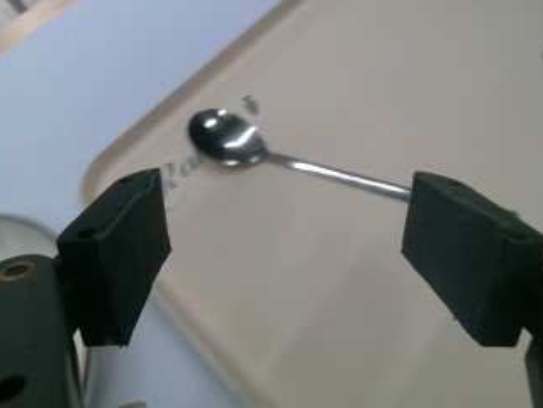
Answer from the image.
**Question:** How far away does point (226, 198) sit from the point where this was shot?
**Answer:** About 215mm.

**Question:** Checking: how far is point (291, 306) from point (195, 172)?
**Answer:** About 103mm.

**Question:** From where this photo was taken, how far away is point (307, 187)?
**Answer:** About 208mm.

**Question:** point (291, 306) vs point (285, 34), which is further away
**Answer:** Point (285, 34).

